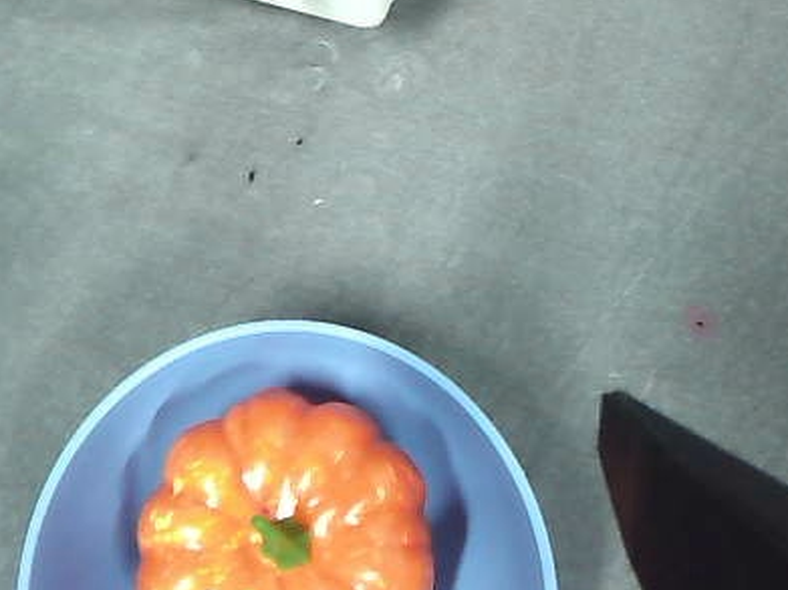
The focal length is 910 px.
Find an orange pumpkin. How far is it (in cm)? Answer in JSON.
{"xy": [285, 542], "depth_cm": 22.3}
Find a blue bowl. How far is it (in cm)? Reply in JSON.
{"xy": [99, 474], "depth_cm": 25.6}
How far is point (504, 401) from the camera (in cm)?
29.2
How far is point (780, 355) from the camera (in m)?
0.289
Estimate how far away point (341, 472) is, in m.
0.231
